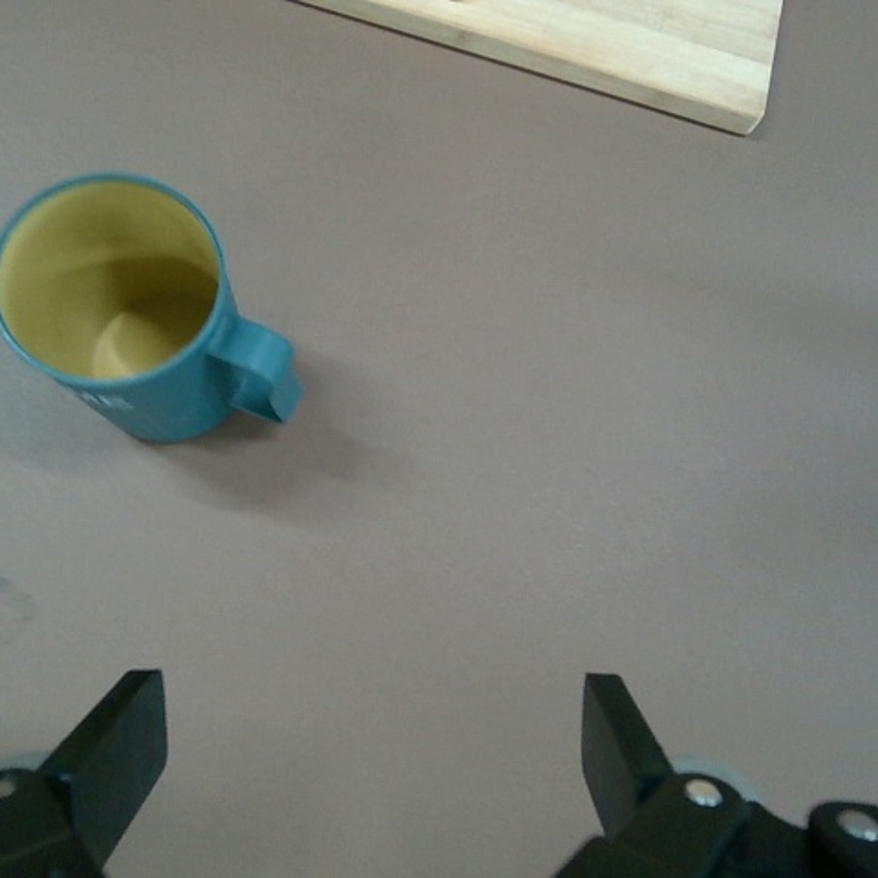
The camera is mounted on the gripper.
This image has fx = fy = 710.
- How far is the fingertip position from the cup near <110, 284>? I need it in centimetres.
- 24.5 cm
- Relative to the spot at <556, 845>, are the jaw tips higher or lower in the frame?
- Higher
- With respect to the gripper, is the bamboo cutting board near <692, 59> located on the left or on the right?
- Right
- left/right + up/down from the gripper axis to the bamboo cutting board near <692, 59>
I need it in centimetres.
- Right by 16.5 cm and up by 26.0 cm
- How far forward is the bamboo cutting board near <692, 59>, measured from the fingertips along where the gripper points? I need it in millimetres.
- 258 mm
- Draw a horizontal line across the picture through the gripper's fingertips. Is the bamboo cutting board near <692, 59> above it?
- Yes
